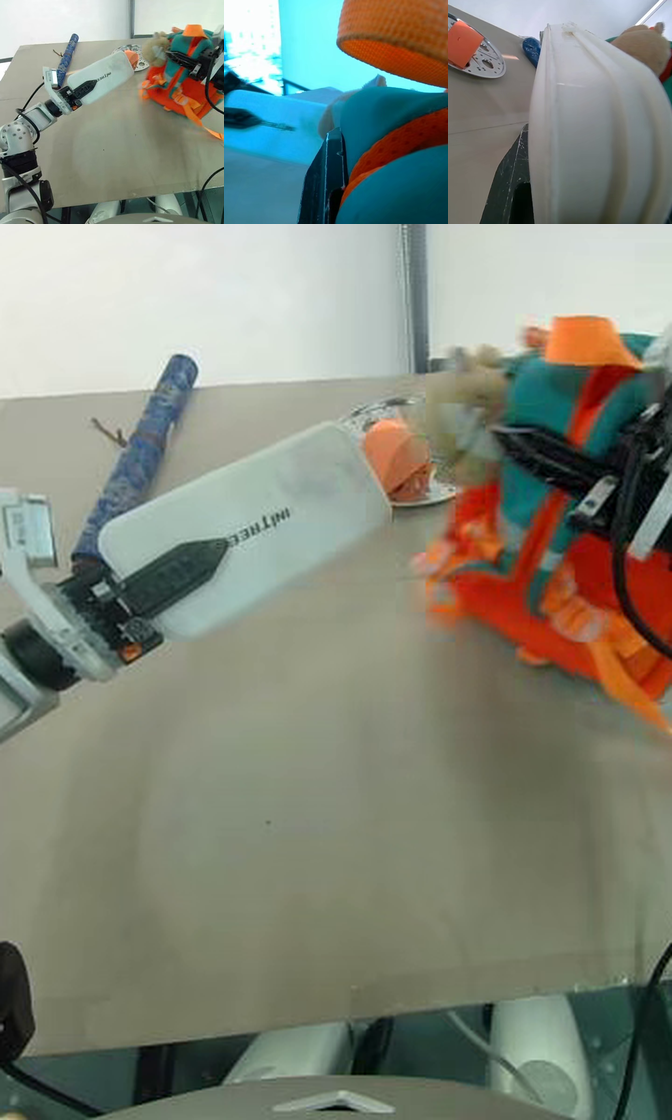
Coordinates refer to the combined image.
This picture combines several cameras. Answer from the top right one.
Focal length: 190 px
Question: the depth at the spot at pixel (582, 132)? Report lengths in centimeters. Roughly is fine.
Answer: 6 centimeters

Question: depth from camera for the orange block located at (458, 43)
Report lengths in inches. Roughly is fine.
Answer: 13 inches

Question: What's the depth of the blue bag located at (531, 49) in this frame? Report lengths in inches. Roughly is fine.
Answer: 26 inches

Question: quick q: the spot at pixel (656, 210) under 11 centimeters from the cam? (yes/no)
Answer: yes

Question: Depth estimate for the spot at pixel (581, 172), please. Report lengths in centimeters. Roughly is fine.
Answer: 5 centimeters

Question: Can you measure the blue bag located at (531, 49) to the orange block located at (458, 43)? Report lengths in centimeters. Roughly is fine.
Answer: 34 centimeters

